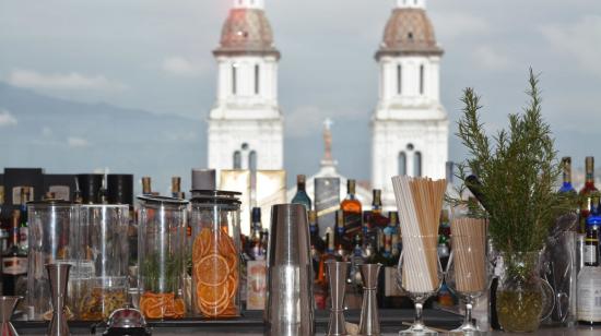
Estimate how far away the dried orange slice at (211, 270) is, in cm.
267.2
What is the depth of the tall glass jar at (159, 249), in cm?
273.6
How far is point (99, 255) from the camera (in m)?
2.795
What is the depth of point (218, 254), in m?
2.703
